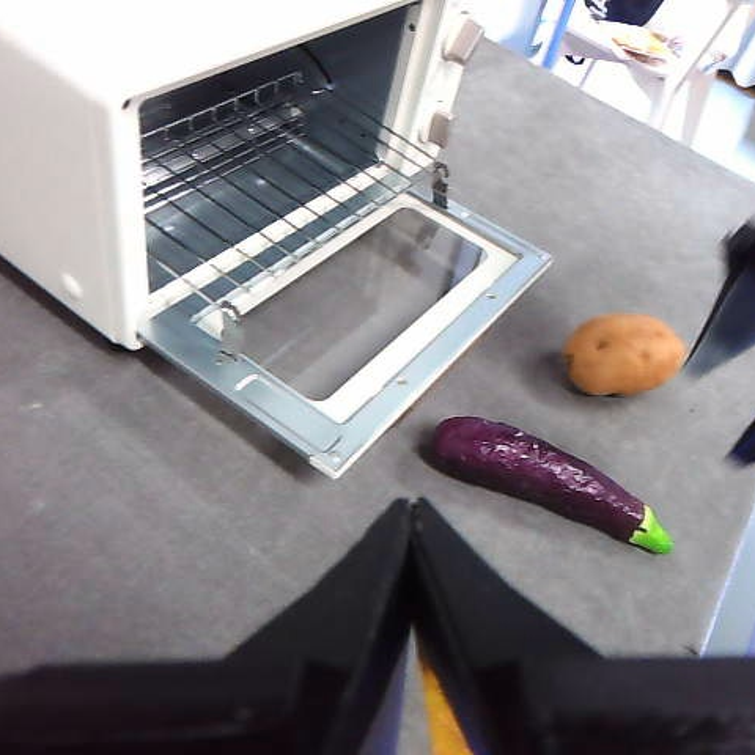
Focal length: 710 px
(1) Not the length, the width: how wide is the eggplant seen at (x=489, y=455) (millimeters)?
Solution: Probably around 37 mm.
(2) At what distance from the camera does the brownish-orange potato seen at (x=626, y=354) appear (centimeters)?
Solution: It's roughly 52.6 cm from the lens.
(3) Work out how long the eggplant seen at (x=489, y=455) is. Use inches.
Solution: Probably 6.0 in.
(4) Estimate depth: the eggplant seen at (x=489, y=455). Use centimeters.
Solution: About 46.0 cm.
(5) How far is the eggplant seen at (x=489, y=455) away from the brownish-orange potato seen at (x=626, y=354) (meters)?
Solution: I get 0.143 m.
